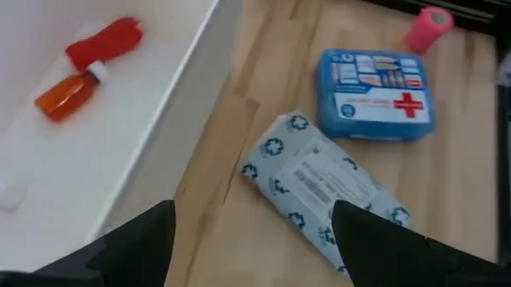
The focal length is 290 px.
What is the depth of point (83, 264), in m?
0.061
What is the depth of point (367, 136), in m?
0.439
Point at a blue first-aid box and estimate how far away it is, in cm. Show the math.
Position in the image: (375, 103)
Opposite edges: (317, 92), (431, 97)
Span in pixels = √((431 - 317)² + (97 - 92)²) = 114 px
True span ≈ 17.5 cm
Distance = focal length · true span / span in pixels = 290 · 17.5 / 114 = 44.5 cm
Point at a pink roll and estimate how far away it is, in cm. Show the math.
Position in the image: (433, 25)
Opposite edges: (417, 17), (437, 39)
Span in pixels = √((437 - 417)² + (39 - 17)²) = 30 px
True span ≈ 5.3 cm
Distance = focal length · true span / span in pixels = 290 · 5.3 / 30 = 51.2 cm
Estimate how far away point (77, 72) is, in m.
0.445
